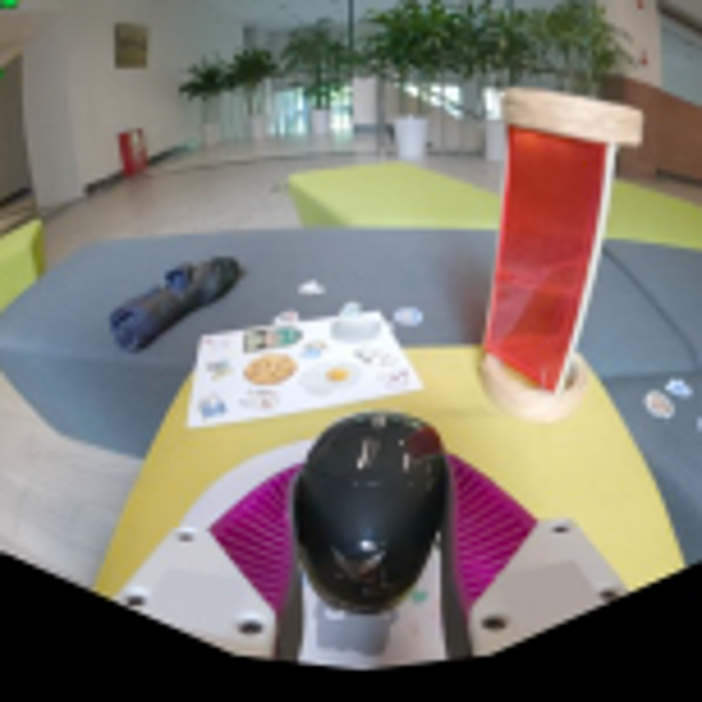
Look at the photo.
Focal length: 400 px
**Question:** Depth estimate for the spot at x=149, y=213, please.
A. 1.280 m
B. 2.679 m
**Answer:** B.

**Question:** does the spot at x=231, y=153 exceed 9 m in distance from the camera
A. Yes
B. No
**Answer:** B.

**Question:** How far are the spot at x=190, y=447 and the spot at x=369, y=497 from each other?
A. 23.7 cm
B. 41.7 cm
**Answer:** A.

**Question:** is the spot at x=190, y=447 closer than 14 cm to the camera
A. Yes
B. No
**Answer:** B.

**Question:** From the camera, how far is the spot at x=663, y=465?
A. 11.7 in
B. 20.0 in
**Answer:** A.

